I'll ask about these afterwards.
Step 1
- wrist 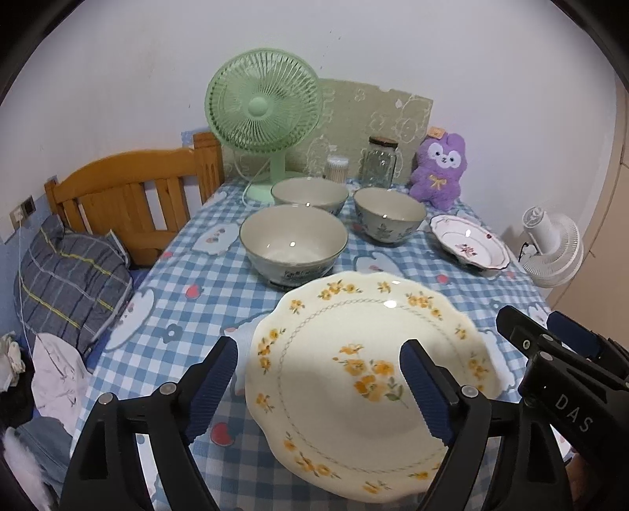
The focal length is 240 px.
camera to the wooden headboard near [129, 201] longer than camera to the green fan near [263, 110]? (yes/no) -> Yes.
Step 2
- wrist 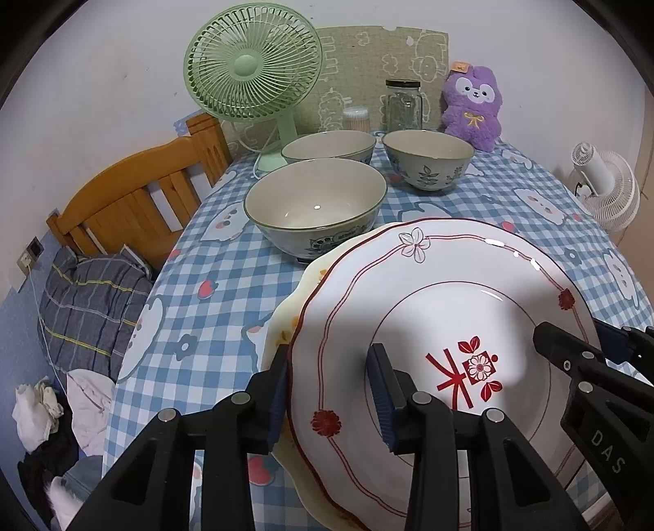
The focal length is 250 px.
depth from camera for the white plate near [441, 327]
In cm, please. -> About 13.4 cm.
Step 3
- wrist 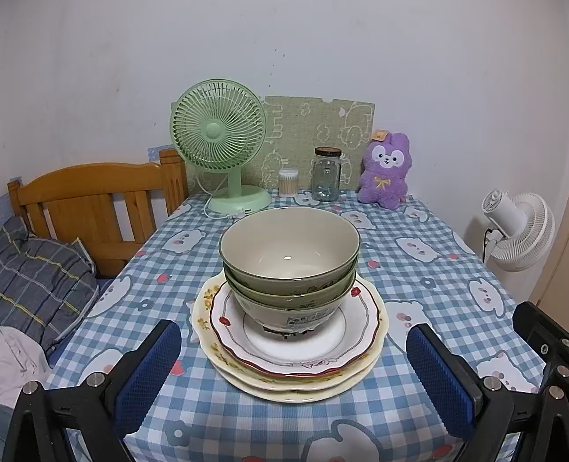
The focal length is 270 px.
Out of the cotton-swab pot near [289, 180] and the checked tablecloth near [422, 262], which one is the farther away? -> The cotton-swab pot.
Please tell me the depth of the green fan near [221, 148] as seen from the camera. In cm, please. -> About 55.0 cm.
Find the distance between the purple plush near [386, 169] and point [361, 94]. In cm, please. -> About 23.6 cm.
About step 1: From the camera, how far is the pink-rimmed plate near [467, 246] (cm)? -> About 41.6 cm.
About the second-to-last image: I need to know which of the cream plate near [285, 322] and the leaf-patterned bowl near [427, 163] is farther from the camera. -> The leaf-patterned bowl.
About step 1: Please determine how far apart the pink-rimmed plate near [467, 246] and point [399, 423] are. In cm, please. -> About 38.4 cm.
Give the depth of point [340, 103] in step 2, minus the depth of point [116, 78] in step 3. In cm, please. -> -17.8 cm.
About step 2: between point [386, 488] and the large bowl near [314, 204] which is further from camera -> The large bowl near [314, 204].
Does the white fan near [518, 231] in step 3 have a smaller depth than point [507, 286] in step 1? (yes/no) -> No.
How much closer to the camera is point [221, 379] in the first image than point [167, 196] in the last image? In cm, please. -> 69.8 cm.
